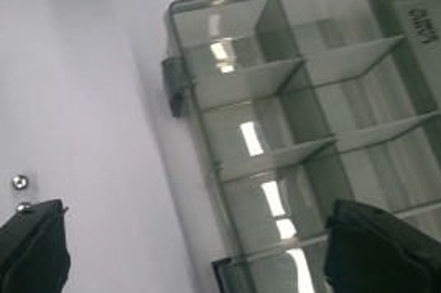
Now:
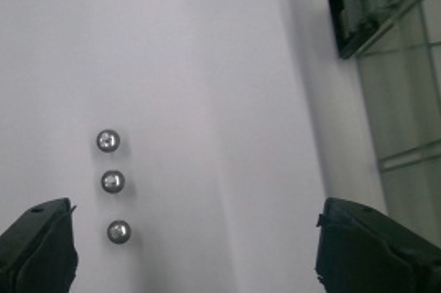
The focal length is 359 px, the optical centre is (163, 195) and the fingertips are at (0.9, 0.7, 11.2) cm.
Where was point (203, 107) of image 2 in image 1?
[87, 154]
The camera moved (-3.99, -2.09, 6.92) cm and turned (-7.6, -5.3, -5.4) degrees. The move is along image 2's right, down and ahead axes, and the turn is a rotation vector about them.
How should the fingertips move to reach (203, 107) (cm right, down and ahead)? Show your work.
Same point in image 1: (87, 154)
Lens distortion: small
With the camera's turn undone = (87, 154) rotated by (7.6, 5.3, 5.4) degrees = (126, 100)
Parallax in x = 126 - 203 = -77 px
Pixels from centre = 126 - 163 = -37 px
Depth = (focal length · move right - pixels from centre · move ahead) / parallax = (359 · (-3.99) - (-37) · 6.92) / (-77) = (-1432.41 - (-256.04)) / (-77) = -1176.37 / (-77) = 15.3 cm
Right of the camera = (x - centre x) · depth / focal length = (203 - 163) · 15.3 / 359 = 1.7 cm
Down from the camera = (y - centre y) · depth / focal length = (107 - 195) · 15.3 / 359 = -3.8 cm
From the fingertips = (right, down, depth) - fingertips = (1.7, -3.8, 15.3) - (0.9, 0.7, 11.2) = (0.8, -4.5, 4.1) cm
Between the fingers? no
